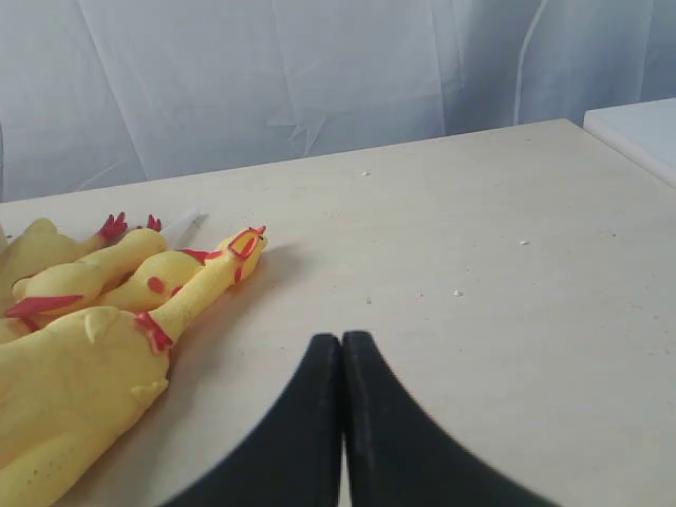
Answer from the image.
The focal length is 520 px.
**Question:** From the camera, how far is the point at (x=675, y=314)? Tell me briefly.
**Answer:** It's 0.382 meters away.

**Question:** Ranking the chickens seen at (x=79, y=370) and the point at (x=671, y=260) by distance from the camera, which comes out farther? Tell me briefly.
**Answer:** I'd go with the point at (x=671, y=260).

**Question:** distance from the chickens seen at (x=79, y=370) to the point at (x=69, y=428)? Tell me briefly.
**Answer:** Best guess: 0.032 meters.

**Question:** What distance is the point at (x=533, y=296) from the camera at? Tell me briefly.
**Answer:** I'd say 0.415 meters.

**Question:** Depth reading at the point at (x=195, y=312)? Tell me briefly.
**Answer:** Depth: 0.414 meters.

